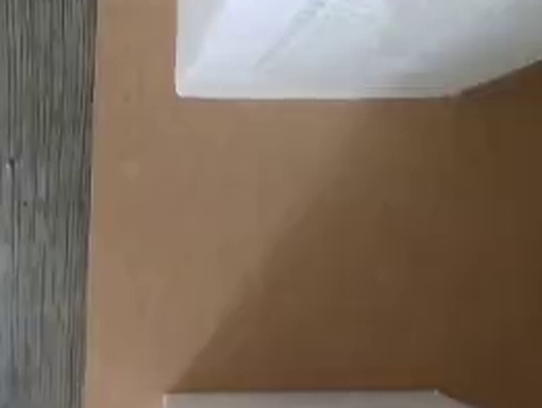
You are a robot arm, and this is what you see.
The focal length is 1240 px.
the surface at <354, 21> or the surface at <398, 201> nearer to camera
[A] the surface at <398, 201> [B] the surface at <354, 21>
B
Find the depth of the surface at <15, 319>.
[A] 28.3 inches [B] 3.5 inches [C] 14.1 inches [D] 7.0 inches
C
If you measured straight from the surface at <354, 21> to the surface at <131, 75> with a ruler, what would you get?
[A] 4.5 inches [B] 1.0 inches [C] 2.1 inches [D] 0.5 inches
A
How far would I have to move to get from the surface at <15, 319> to the surface at <493, 284> in a straight line?
[A] 17.5 inches [B] 5.5 inches [C] 9.8 inches
B
Measure the straight-line distance from the surface at <104, 270> to the surface at <346, 390>.
[A] 4.3 inches [B] 1.5 inches [C] 2.5 inches [D] 0.9 inches
C
Checking: how far is the surface at <131, 75> from my camera right now?
[A] 11.6 inches [B] 30.5 inches [C] 18.8 inches [D] 7.1 inches
A
